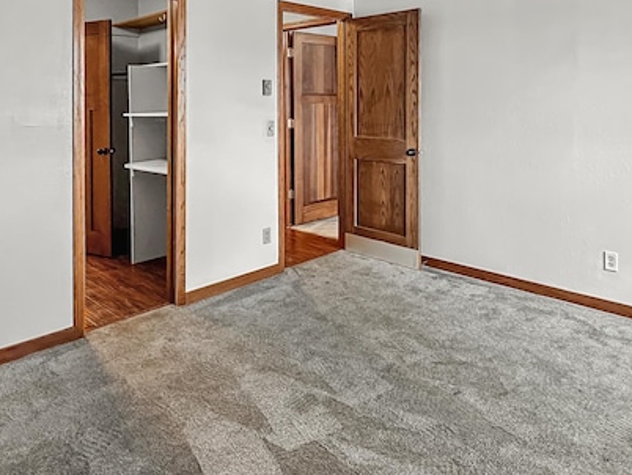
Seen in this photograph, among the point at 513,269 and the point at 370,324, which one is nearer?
the point at 370,324

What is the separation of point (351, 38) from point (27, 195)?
297 centimetres

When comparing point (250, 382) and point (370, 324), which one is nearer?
point (250, 382)

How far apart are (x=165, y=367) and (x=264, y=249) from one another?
161cm

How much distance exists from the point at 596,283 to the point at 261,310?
7.05ft

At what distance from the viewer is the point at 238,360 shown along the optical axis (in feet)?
9.89

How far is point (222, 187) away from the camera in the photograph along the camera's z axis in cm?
403

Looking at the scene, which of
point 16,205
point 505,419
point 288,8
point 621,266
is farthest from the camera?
point 288,8

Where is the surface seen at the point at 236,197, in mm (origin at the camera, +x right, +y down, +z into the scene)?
(-568, -292, 4130)

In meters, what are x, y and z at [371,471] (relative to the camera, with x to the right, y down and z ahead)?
(0.20, 0.81, 2.11)

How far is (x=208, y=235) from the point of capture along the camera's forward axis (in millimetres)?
3990

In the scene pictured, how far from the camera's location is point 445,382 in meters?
2.77

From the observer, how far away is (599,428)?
93.2 inches

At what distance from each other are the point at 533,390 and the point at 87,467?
6.19ft

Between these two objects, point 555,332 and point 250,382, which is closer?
point 250,382

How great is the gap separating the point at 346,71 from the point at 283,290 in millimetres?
2039

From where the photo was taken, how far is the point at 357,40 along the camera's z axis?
4798 millimetres

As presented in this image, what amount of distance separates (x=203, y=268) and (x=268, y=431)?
181 centimetres

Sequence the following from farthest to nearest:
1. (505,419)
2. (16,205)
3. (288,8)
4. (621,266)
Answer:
(288,8) > (621,266) > (16,205) > (505,419)

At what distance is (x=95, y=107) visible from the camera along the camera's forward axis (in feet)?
15.6

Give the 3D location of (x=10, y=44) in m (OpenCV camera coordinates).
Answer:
(-1.54, -0.97, 2.85)

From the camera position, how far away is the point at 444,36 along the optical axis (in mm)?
4302

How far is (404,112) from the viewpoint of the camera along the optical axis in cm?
452
